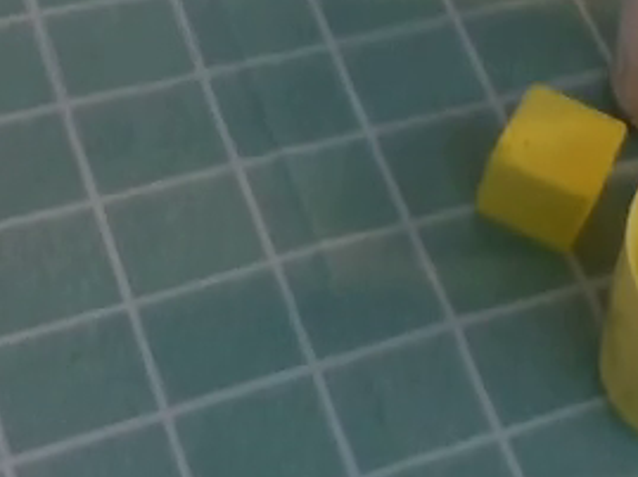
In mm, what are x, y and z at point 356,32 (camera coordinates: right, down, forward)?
(14, -77, 541)

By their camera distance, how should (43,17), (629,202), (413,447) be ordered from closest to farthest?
1. (413,447)
2. (629,202)
3. (43,17)

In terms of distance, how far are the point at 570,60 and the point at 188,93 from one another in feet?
0.465

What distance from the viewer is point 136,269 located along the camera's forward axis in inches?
19.06

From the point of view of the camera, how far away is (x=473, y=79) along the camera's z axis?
1.740 feet

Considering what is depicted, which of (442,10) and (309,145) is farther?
(442,10)

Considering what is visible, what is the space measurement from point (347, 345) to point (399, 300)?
0.96 inches

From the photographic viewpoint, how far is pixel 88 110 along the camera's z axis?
1.696ft

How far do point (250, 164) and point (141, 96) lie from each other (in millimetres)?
48

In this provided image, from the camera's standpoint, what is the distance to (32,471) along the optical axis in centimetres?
44.7

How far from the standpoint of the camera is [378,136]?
1.691 ft

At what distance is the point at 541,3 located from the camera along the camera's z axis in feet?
1.809

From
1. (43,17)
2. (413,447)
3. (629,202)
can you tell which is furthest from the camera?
(43,17)

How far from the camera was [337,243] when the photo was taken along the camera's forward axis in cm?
49.1

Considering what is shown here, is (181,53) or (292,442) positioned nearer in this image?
(292,442)

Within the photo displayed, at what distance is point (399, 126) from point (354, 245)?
53mm

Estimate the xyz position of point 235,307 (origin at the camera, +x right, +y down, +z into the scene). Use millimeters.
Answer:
(-27, 23, 477)

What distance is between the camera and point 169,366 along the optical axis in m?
0.465

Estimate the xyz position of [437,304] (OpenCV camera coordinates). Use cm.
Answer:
(3.9, 2.2, 47.9)

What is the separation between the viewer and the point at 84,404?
458 millimetres

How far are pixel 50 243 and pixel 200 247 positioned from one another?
0.049 meters

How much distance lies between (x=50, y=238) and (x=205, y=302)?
56mm

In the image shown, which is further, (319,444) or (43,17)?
(43,17)
